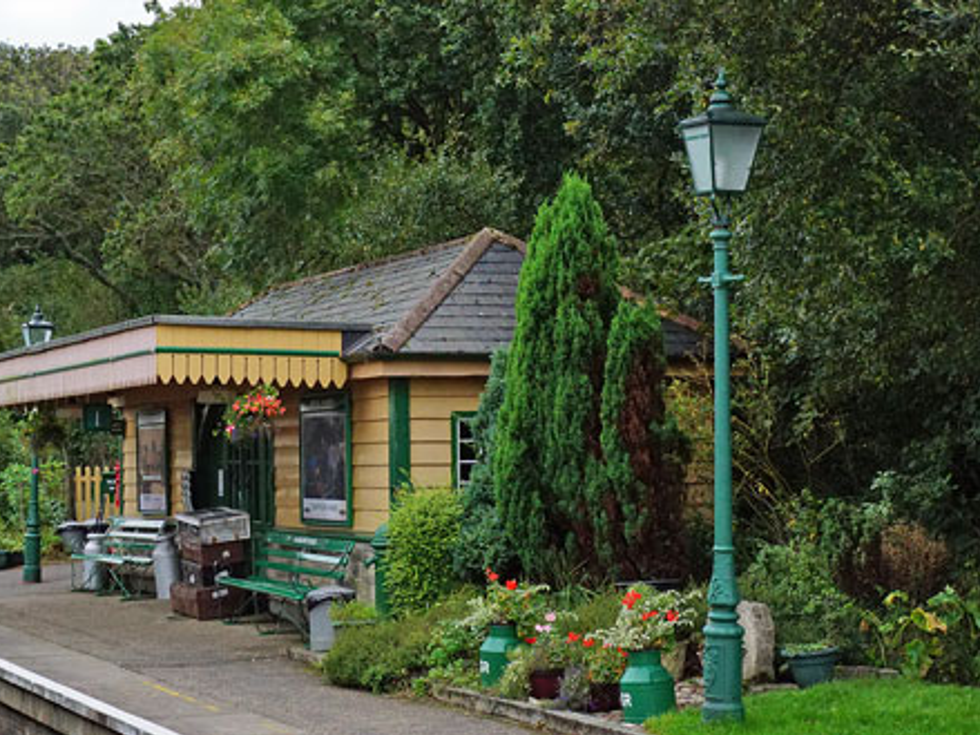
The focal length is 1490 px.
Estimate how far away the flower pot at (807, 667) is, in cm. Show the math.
Endpoints: (783, 655), (838, 655)
Physical size ≈ 38.9 cm
Apparent size = 838 − 783 = 55 px
Depth = focal length × physical size ÷ apparent size = 1490 × 38.9 ÷ 55 = 1053.8 cm
